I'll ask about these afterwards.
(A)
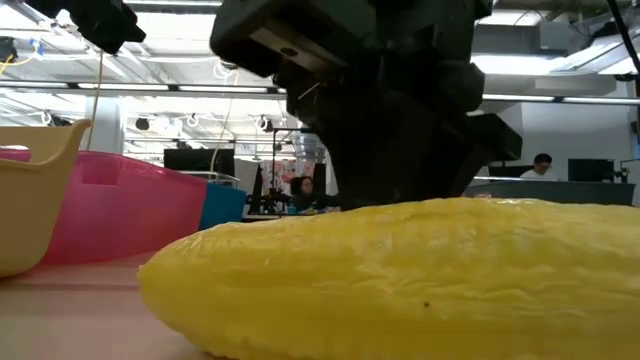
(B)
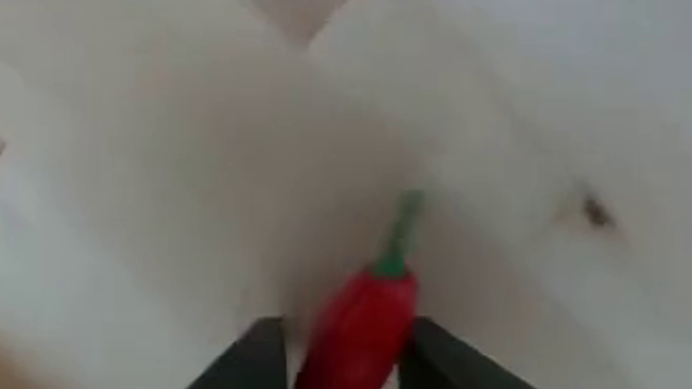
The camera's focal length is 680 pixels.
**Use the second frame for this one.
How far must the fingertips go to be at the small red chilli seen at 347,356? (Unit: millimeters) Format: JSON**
{"answer_mm": 11}

